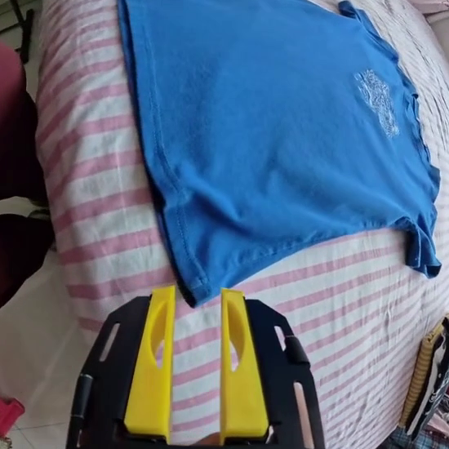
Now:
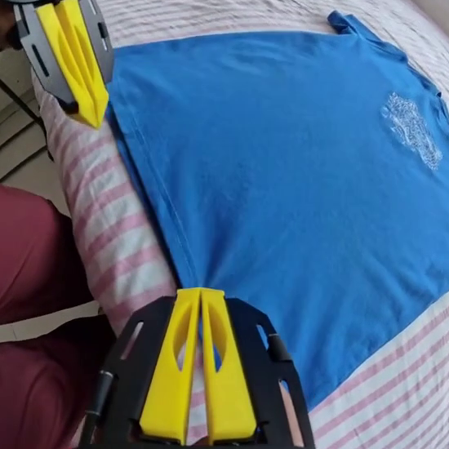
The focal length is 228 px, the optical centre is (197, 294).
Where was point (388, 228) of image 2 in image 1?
[334, 152]
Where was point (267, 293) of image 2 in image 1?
[216, 150]
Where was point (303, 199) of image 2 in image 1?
[265, 95]
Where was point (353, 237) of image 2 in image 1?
[302, 141]
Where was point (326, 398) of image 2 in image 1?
[257, 283]
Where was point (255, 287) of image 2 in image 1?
[206, 142]
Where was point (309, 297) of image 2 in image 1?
[254, 170]
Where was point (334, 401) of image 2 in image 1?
[264, 289]
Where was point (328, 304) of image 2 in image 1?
[270, 185]
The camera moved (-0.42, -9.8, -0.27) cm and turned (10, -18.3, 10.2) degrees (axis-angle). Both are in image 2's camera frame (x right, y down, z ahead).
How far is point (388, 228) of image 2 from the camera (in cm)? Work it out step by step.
Same point in image 1: (334, 152)
Lens distortion: too large to triangulate
Depth by eye: about 19.0 cm
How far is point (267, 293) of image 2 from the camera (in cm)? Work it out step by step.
Same point in image 1: (216, 150)
Lens distortion: too large to triangulate
Depth by eye: about 18.8 cm
